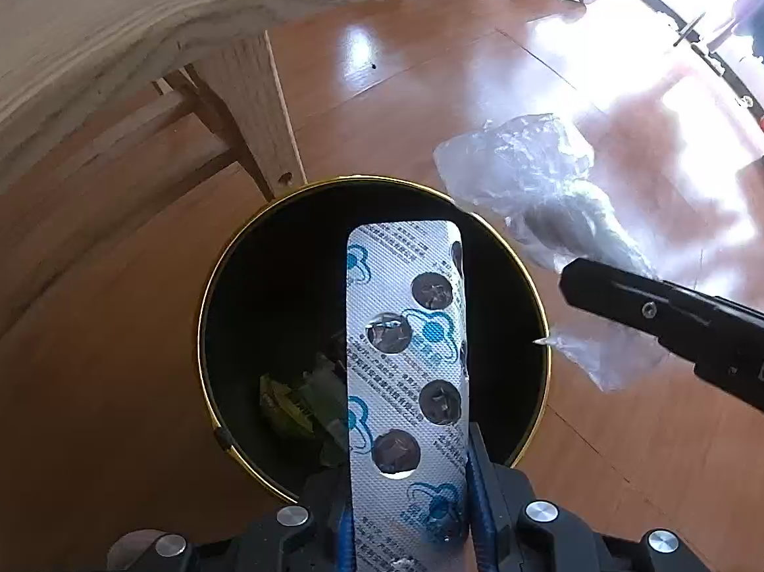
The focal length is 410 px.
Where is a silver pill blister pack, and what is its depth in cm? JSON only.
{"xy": [408, 385], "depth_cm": 10.3}
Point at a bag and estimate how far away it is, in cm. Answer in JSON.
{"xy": [528, 175], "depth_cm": 16.1}
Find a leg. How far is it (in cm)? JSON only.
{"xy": [251, 102], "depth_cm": 21.6}
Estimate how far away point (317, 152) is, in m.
0.626
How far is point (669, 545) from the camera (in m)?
0.062
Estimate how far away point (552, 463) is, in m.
0.594
